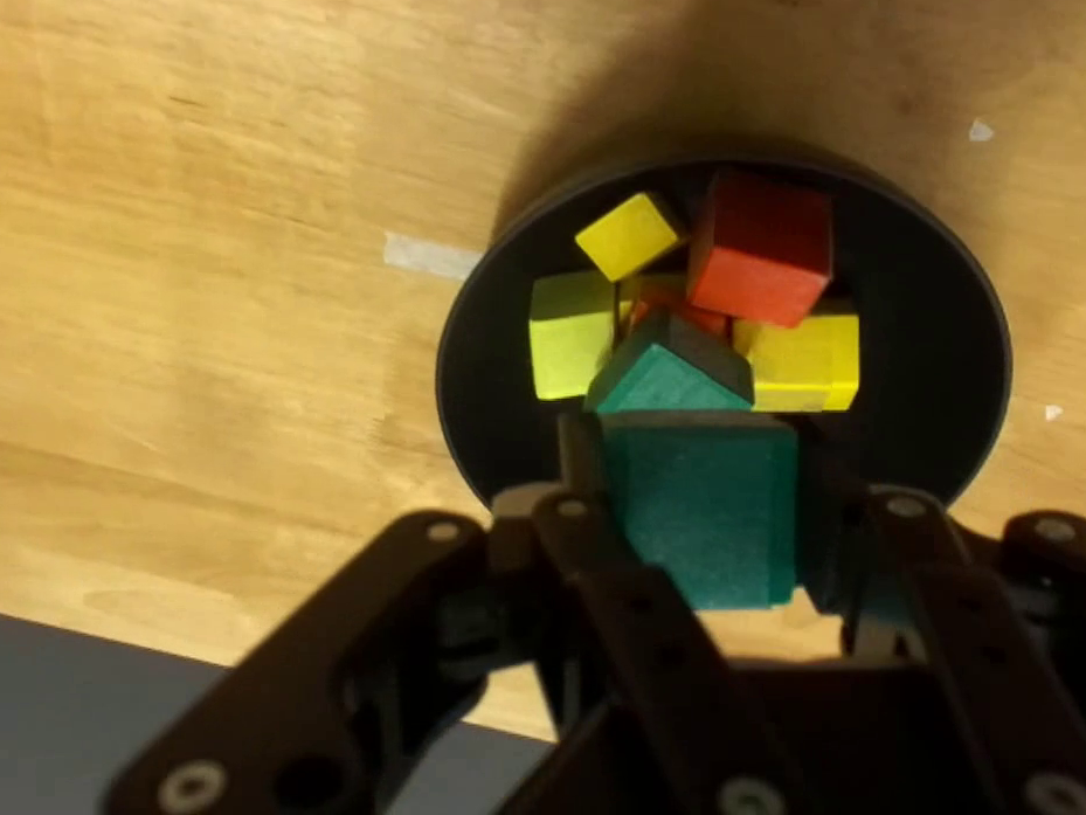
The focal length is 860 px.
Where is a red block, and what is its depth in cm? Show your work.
Position in the image: (762, 255)
Opposite edges: (745, 320), (782, 183)
Apparent size = sqrt((782 - 745)**2 + (320 - 183)**2) = 142 px
Real size ~ 4.5 cm
Depth = focal length * real size / apparent size = 860 * 4.5 / 142 = 27.3 cm
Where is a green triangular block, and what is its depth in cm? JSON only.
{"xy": [673, 381], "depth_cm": 25.4}
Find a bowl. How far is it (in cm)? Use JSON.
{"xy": [945, 370], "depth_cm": 27.3}
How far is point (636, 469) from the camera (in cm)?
15.1
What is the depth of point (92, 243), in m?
0.33
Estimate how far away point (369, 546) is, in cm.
11.5
